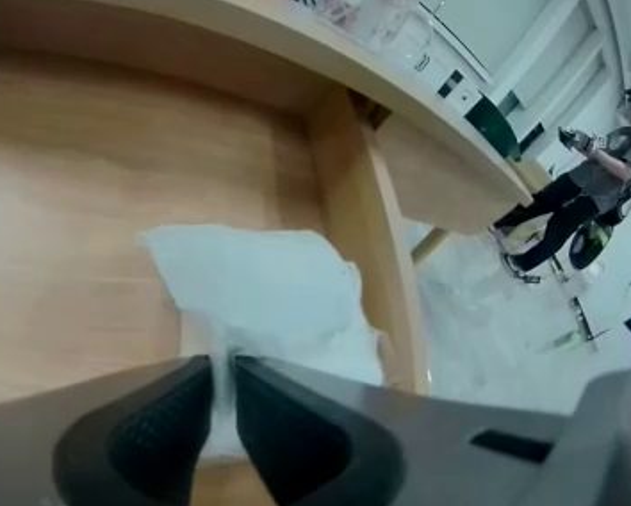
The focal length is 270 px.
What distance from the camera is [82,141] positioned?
0.12 m

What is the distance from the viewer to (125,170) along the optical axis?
0.448ft

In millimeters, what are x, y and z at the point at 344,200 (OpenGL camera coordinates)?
(23, 40, -210)

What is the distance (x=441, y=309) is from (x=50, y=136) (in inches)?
43.61

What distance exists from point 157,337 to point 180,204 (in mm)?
85

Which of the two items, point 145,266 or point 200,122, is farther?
point 200,122

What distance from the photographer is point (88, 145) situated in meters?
0.12

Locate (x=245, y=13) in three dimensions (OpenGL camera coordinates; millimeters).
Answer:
(-25, 112, -96)

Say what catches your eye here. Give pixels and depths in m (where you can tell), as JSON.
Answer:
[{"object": "cloth", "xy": [259, 289]}, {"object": "drawer floor", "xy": [56, 236], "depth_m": 0.101}]

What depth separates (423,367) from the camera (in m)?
0.16

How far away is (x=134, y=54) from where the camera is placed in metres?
0.15

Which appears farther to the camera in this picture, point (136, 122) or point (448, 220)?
point (448, 220)

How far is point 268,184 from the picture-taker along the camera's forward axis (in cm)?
20.5

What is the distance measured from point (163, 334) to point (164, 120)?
0.15 m

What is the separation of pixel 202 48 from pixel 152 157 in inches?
4.10

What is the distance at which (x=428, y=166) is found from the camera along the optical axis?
0.28m

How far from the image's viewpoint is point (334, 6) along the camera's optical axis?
208 mm

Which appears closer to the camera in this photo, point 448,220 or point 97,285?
point 97,285
